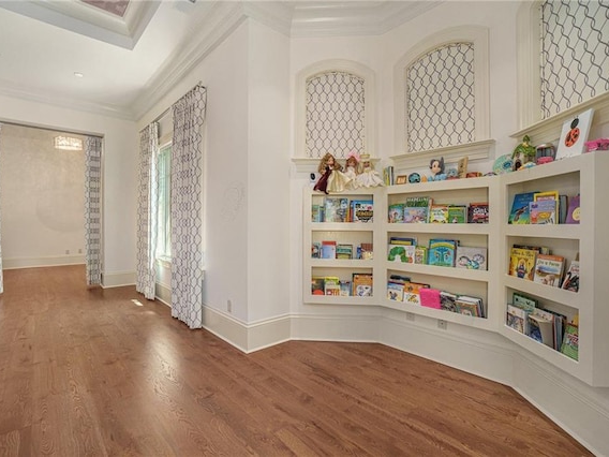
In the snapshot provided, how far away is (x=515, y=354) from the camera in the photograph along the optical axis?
7.38 feet

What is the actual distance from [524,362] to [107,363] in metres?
3.30

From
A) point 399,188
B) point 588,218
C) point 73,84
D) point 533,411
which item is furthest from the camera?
point 73,84

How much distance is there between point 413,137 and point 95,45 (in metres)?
3.87

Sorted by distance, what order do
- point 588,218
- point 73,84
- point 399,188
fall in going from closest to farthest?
point 588,218 < point 399,188 < point 73,84

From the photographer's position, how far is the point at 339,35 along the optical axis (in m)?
3.08

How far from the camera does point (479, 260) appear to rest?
2436 mm

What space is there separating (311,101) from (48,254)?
27.7ft

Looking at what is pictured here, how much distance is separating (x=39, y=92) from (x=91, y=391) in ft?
16.7

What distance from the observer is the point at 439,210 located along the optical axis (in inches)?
104

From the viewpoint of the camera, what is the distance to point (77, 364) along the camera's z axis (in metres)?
2.54

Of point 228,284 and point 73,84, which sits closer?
point 228,284

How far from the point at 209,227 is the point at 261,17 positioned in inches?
86.5

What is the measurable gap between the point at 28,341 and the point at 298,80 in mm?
3858

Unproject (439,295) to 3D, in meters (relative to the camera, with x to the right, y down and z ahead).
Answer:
(1.17, 0.58, 2.64)

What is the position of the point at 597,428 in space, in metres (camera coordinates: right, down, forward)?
(1.58, 1.08, 1.66)

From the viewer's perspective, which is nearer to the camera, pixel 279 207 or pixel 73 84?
pixel 279 207

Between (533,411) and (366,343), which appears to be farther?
(366,343)

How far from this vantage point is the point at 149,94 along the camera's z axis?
4872mm

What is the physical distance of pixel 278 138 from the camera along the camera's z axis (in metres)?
3.04

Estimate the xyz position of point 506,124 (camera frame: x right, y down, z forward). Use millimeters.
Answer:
(1537, -789, 2326)

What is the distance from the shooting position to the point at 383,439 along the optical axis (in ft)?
5.55

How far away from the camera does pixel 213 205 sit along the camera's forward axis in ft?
11.0
